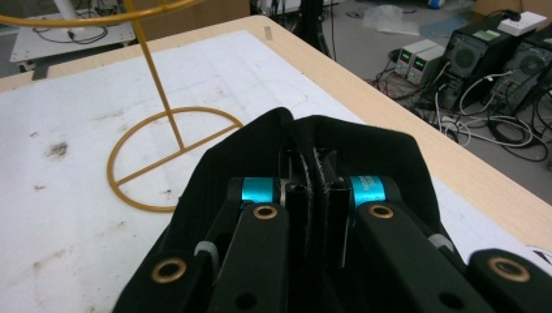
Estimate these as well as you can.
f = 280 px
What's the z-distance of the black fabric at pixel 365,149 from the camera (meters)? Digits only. 0.122
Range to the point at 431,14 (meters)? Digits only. 2.234
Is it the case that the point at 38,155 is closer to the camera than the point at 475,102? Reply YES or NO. YES.
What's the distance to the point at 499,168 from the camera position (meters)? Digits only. 1.160
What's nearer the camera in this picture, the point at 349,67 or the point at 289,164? point at 289,164
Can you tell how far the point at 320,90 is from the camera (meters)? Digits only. 0.394
